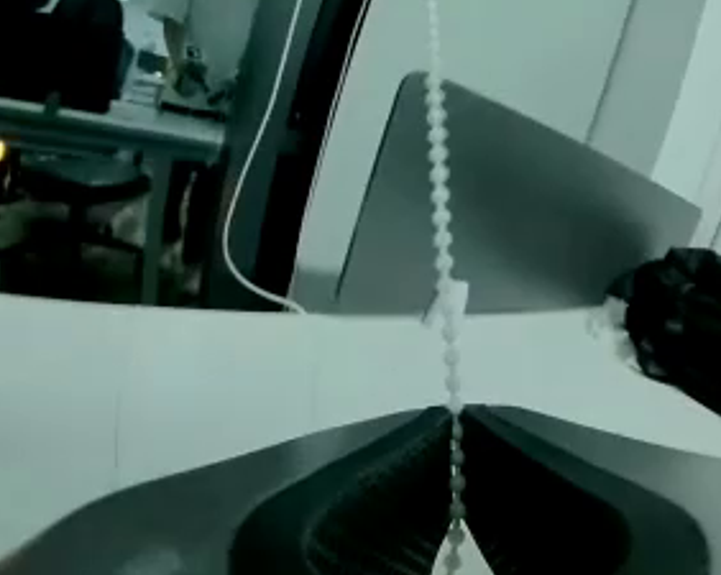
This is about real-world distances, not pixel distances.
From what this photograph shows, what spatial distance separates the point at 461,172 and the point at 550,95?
23.60 inches

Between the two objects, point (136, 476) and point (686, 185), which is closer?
point (136, 476)

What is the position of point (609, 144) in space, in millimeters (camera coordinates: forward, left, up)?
(797, -623, 352)

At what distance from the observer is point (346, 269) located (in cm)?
35.8

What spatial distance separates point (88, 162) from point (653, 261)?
2.01 metres

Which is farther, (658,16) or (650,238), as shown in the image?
(658,16)

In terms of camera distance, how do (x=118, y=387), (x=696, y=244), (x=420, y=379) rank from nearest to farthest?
(x=118, y=387), (x=420, y=379), (x=696, y=244)

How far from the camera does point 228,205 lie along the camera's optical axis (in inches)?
25.65

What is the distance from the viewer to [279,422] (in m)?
0.27

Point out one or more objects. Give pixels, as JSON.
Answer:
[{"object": "bead chain", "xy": [435, 121]}]

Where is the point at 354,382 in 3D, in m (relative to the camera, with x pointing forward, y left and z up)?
(0.321, 0.006, -0.077)

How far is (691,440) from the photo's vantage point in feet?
1.05

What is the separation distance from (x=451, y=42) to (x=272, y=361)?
59.8 centimetres

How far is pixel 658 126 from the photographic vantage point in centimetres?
68.4

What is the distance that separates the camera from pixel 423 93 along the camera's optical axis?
287 millimetres

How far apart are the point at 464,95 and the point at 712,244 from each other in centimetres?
176.3

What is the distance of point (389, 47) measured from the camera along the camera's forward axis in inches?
21.60

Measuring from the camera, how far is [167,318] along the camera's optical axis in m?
0.32
